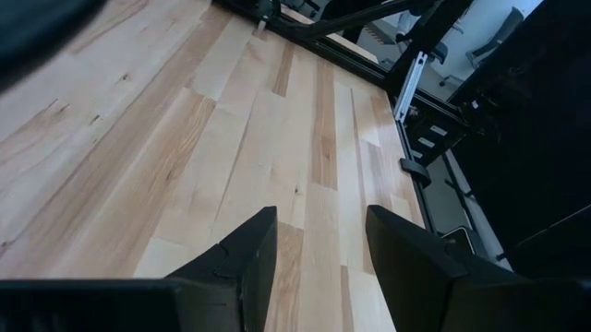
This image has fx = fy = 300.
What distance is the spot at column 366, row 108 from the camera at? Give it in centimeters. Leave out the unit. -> 58.7
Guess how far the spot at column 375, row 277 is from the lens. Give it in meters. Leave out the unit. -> 0.320
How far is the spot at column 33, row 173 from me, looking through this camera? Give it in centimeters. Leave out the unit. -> 22.9
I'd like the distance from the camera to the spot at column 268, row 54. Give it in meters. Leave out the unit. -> 0.544
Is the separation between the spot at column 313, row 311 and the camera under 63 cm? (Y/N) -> Y
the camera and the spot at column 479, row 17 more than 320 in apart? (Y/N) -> N
